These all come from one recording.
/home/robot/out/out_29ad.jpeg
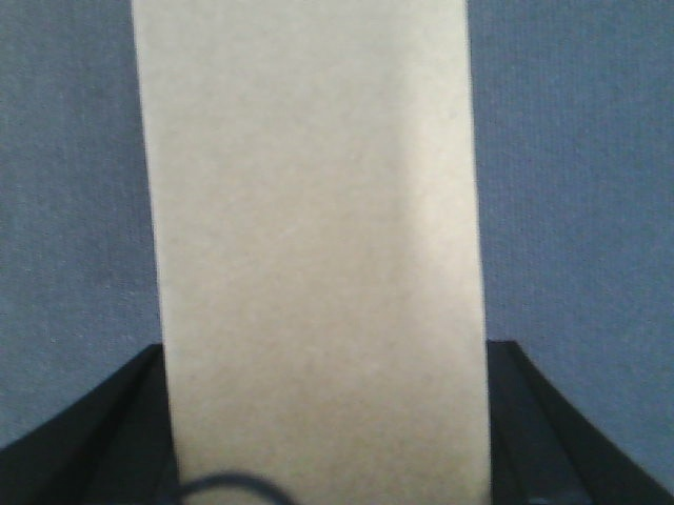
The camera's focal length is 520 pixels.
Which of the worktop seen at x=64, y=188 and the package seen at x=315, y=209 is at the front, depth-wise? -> The package
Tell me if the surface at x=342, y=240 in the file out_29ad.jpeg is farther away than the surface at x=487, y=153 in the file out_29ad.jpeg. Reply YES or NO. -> NO
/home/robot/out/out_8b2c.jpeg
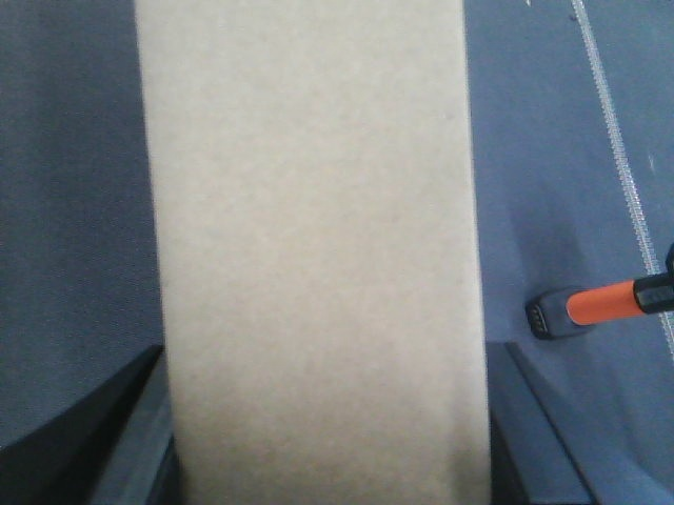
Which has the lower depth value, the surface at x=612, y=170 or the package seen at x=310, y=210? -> The package seen at x=310, y=210
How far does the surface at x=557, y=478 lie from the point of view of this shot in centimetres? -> About 6.3 centimeters
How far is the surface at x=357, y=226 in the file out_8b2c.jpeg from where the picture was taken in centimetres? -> About 7.2 centimeters
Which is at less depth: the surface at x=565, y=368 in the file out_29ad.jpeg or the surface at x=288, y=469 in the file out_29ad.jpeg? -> The surface at x=288, y=469 in the file out_29ad.jpeg
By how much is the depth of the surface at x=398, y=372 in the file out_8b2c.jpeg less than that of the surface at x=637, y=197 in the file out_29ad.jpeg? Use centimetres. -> 15.5 centimeters
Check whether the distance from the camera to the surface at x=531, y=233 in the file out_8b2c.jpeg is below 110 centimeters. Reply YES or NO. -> YES
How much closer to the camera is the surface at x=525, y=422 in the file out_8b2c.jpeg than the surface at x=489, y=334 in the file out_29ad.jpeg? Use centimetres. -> 16.1 centimeters
